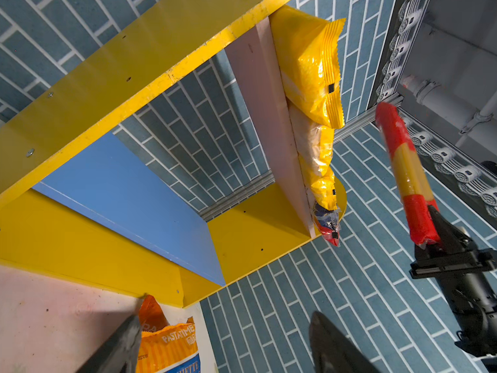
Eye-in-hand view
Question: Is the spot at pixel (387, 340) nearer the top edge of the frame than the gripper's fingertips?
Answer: No.

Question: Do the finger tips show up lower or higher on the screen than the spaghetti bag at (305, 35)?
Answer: The finger tips are lower in the frame.

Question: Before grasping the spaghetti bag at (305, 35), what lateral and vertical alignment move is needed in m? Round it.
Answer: Slide 0.06 m to the right and 0.11 m up.

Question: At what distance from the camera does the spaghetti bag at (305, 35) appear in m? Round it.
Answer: That's 0.17 m.

